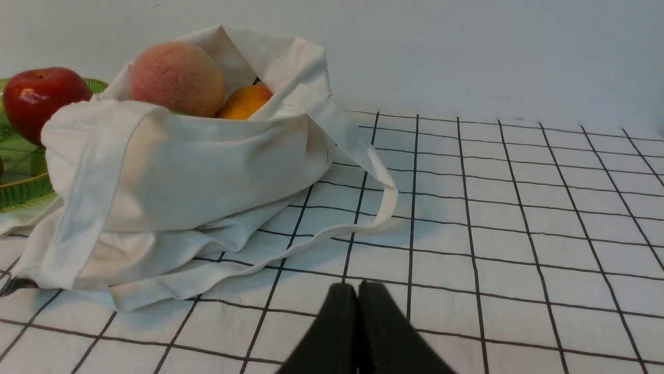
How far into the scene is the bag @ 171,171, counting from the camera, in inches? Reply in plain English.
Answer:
The bag @ 171,171 lies at roughly 12.2 in from the camera.
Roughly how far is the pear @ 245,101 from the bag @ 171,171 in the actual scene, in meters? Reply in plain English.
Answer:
Going straight from the pear @ 245,101 to the bag @ 171,171 covers 0.128 m.
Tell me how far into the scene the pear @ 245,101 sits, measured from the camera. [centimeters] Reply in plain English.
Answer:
From the lens, the pear @ 245,101 is about 41.6 cm away.
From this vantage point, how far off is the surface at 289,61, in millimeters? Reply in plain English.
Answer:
The camera sees the surface at 289,61 at a depth of 437 mm.
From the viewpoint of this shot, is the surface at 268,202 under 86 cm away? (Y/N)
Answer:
Y
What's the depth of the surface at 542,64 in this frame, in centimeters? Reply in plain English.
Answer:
From where the picture was taken, the surface at 542,64 is about 53.7 cm away.
